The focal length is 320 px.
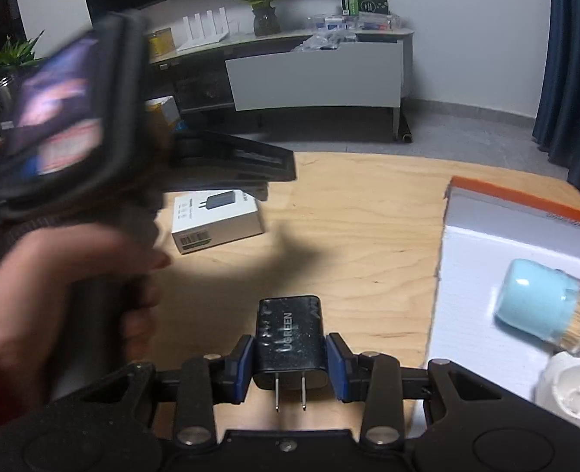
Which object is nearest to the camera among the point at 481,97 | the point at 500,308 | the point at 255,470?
the point at 255,470

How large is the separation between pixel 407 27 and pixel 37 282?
5.255ft

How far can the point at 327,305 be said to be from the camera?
21.6cm

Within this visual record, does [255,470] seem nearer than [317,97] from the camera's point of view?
Yes

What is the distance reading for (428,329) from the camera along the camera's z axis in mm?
191

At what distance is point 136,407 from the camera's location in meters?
0.062

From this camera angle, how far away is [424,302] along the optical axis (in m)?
0.207

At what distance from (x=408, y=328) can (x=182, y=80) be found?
1412 mm

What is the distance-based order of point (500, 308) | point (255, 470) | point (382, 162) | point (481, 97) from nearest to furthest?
point (255, 470) < point (500, 308) < point (382, 162) < point (481, 97)

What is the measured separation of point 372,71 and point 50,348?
110.8 cm

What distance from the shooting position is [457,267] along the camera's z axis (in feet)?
0.729

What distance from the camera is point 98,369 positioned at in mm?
102

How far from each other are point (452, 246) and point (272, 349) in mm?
181

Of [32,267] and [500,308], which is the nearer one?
[32,267]

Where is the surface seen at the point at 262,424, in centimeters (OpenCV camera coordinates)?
(-1.5, 10.5, 15.8)

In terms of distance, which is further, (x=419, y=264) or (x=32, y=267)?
(x=419, y=264)

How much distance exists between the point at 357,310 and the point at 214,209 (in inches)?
5.83

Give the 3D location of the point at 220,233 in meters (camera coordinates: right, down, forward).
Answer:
(-0.059, -0.003, 0.271)

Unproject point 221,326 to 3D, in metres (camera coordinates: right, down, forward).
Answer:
(-0.047, 0.062, 0.213)

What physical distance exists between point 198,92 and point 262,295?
1328 millimetres

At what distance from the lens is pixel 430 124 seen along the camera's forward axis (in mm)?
1333

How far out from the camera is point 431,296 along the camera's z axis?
21.0 cm

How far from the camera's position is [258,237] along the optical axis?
27.9 centimetres
